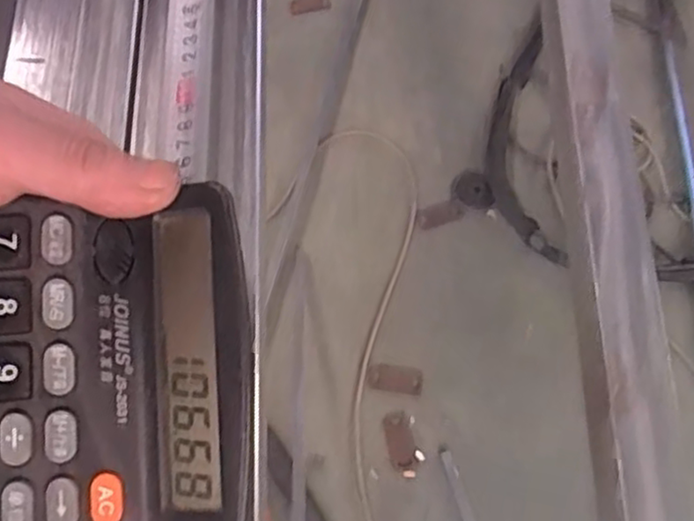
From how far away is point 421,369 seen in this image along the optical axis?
1.192 meters

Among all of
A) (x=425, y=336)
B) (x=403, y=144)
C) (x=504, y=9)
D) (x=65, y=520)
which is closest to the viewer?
(x=65, y=520)

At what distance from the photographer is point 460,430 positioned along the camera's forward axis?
1139 mm

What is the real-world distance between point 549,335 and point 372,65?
2.231 ft

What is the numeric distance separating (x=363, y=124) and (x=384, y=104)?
8.6 cm

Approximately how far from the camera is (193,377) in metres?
0.231

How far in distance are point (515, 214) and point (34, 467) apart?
1.143m

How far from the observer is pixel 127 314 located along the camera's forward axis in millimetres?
235

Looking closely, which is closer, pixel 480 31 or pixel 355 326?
pixel 355 326

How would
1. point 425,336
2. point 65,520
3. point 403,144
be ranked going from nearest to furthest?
point 65,520, point 425,336, point 403,144

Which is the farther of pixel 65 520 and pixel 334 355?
pixel 334 355

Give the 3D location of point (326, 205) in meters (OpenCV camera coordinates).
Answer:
(-0.039, -0.103, 1.321)

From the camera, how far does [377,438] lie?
1.143 meters

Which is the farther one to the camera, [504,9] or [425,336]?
[504,9]

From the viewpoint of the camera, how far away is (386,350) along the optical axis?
1.212 meters

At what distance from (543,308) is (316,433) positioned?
1.450 ft

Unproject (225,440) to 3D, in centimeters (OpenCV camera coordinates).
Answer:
(-3.9, 5.8, 22.5)

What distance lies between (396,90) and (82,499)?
132.6 cm

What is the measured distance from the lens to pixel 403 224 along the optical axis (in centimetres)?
130.0

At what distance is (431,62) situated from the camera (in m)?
1.525

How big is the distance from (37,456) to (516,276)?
1.096 metres

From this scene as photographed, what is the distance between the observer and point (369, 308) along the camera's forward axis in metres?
1.245

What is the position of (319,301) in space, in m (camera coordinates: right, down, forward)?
(-0.050, 0.073, 1.255)
